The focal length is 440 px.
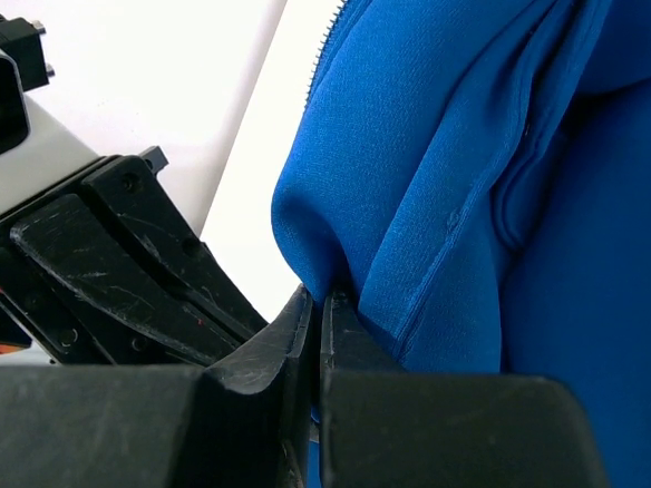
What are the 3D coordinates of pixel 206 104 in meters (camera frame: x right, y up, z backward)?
(-0.208, 0.246, -0.768)

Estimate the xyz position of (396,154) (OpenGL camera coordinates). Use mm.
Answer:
(20, 25, -121)

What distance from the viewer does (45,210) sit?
0.149m

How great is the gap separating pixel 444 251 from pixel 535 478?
9.4cm

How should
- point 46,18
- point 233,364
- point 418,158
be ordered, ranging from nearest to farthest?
point 233,364 → point 418,158 → point 46,18

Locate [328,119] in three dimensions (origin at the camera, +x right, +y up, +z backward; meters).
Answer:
(0.001, 0.036, -0.128)

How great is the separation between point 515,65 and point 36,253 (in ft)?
0.534

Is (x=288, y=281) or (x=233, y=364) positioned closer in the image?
(x=233, y=364)

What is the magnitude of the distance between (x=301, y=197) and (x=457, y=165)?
0.046 metres

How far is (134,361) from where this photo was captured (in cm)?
17.7

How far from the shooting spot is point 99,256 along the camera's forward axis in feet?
0.508

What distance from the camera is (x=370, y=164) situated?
12.3 cm

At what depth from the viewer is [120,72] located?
693mm

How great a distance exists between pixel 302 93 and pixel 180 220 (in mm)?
482

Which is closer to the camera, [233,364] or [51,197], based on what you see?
[233,364]

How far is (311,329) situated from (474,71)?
0.085m

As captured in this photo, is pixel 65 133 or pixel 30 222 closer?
pixel 30 222

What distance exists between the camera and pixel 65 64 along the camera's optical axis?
2.150 ft

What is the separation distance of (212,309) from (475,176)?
0.336ft

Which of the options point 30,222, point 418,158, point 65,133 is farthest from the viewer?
point 65,133

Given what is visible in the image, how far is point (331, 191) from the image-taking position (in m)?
0.126

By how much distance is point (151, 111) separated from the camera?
0.730m

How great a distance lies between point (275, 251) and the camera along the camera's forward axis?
0.550 meters
